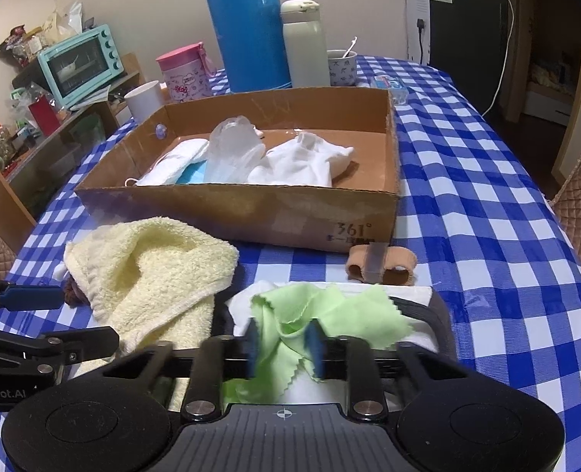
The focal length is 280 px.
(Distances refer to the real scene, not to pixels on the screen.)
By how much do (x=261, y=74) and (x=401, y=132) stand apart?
261 millimetres

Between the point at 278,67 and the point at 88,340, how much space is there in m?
0.49

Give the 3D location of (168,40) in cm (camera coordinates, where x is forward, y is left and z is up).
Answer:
(98.6, 53.4, 89.7)

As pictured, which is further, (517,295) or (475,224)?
(475,224)

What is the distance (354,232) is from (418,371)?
147mm

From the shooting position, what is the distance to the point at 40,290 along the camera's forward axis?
0.477ft

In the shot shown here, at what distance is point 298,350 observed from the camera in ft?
0.45

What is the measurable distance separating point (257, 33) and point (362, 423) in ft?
1.68

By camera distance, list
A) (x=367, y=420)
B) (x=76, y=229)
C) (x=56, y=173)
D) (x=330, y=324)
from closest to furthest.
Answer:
(x=367, y=420)
(x=330, y=324)
(x=76, y=229)
(x=56, y=173)

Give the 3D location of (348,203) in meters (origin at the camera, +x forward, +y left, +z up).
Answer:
(0.189, -0.039, 0.022)

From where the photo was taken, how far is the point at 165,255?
7.83 inches

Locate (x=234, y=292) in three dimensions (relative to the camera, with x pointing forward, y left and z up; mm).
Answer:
(217, 43, -44)

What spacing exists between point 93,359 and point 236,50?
48.8 centimetres

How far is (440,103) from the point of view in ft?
1.38

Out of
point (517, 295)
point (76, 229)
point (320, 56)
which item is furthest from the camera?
point (320, 56)

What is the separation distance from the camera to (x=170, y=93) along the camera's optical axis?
0.49m

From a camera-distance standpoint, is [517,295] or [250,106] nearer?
[517,295]

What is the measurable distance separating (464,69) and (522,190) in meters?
0.70

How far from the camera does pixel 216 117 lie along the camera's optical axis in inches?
15.43

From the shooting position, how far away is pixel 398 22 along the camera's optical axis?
845mm

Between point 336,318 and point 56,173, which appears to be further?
point 56,173

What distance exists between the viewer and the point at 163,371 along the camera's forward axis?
7.0 centimetres

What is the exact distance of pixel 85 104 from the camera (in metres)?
0.81
